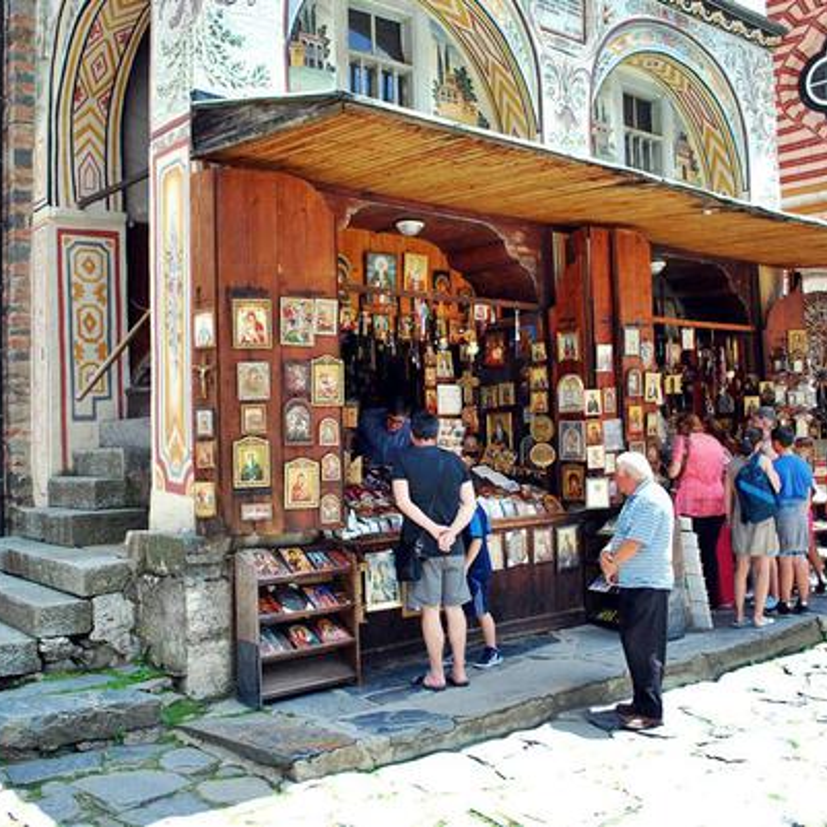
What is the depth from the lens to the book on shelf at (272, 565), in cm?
595.7
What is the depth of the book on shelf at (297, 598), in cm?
607.8
